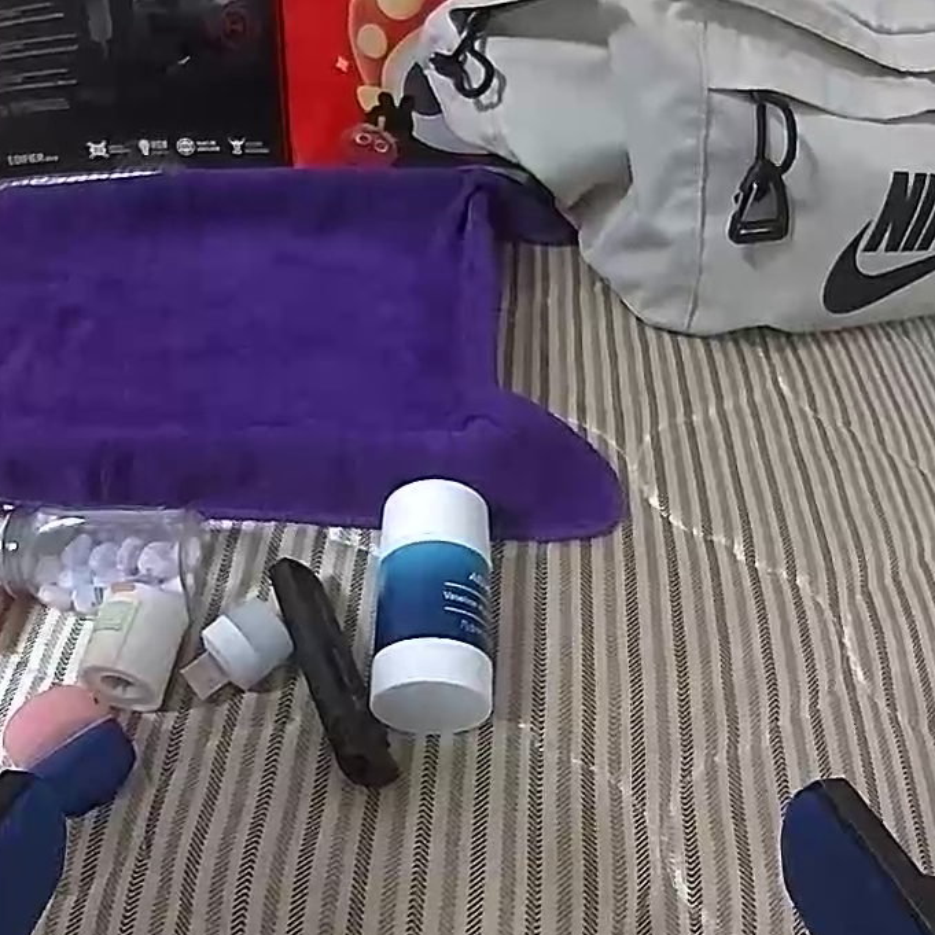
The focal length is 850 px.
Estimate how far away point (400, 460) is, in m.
0.284
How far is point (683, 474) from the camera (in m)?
0.328
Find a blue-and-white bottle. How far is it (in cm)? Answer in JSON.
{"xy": [433, 604], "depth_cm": 24.7}
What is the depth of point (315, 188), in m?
0.415
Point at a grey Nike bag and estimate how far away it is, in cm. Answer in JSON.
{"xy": [794, 140], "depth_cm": 29.2}
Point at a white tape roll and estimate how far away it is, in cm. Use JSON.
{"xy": [132, 645], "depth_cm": 24.4}
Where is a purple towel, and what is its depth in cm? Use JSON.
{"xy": [162, 330], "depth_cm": 37.7}
